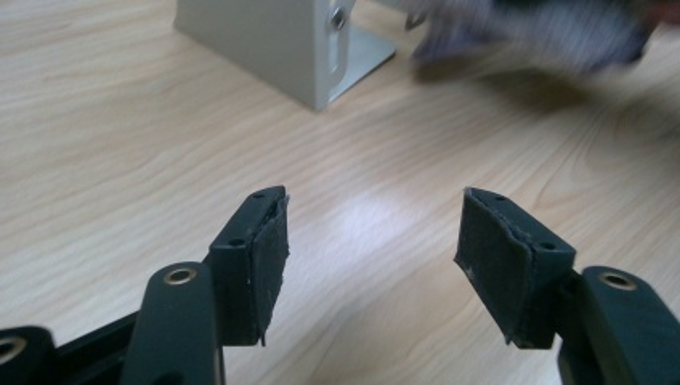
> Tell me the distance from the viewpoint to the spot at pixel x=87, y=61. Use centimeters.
around 21.6 centimeters
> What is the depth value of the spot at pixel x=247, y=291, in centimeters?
around 7.1 centimeters
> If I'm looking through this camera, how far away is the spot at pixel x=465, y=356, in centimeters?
around 12.4 centimeters
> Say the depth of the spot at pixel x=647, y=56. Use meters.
around 0.253 meters
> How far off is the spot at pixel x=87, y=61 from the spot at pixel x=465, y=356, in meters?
around 0.264 meters
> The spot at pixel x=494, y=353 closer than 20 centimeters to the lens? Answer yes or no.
yes
